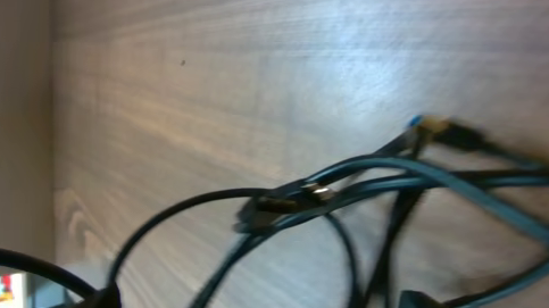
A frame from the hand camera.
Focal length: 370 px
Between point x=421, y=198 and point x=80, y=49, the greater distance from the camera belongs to point x=80, y=49.
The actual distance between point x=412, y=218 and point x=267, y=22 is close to 18.1cm.
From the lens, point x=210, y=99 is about 34.9cm away.
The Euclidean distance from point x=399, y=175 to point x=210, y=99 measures 20.2cm.
